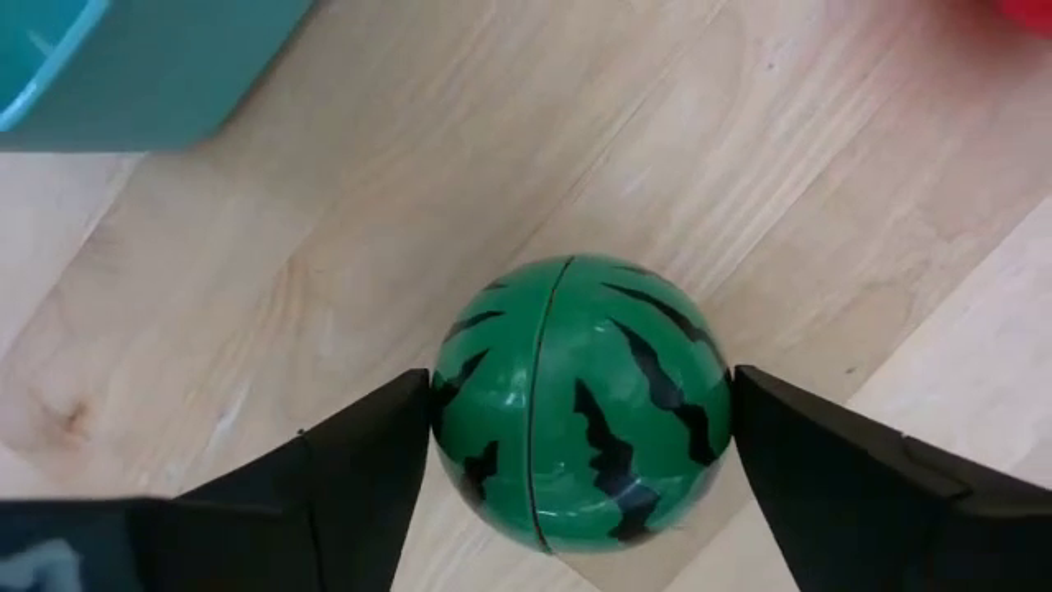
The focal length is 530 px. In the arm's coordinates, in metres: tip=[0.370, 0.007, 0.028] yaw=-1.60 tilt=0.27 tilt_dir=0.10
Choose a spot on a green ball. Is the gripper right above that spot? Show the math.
Green ball: pixel (582, 387)
Going straight down, the gripper lands at: (578, 390)
Offset right in the image ~ -0.001 m
Offset up in the image ~ 0.006 m
Image right, in the arm's axes = (cos(yaw), sin(yaw)) = (cos(-1.60), sin(-1.60)) = (-0.029, -1.000)
Image up, in the arm's axes = (-sin(yaw), cos(yaw)) = (1.000, -0.029)
Move = offset right * image right + offset up * image up = -0.001 * (-0.029, -1.000) + 0.006 * (1.000, -0.029) = (0.006, 0.001) m
New position = tip + move = (0.370, 0.007) + (0.006, 0.001) = (0.376, 0.008) m
Distance to move = sqrt(0.006**2 + 0.001**2) = 0.006 m
Lined up (within 0.02 m)? 0.006 < 0.02, so yes
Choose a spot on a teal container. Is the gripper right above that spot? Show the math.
Teal container: pixel (129, 73)
Going straight down, the gripper lands at: (578, 390)
Offset right in the image ~ -0.081 m
Offset up in the image ~ 0.059 m
Image right, in the arm's axes = (cos(yaw), sin(yaw)) = (cos(-1.60), sin(-1.60)) = (-0.029, -1.000)
Image up, in the arm's axes = (-sin(yaw), cos(yaw)) = (1.000, -0.029)
Move = offset right * image right + offset up * image up = -0.081 * (-0.029, -1.000) + 0.059 * (1.000, -0.029) = (0.061, 0.079) m
New position = tip + move = (0.370, 0.007) + (0.061, 0.079) = (0.431, 0.086) m
Distance to move = sqrt(0.061**2 + 0.079**2) = 0.100 m
Lined up (within 0.02 m)? 0.100 >= 0.02, so no
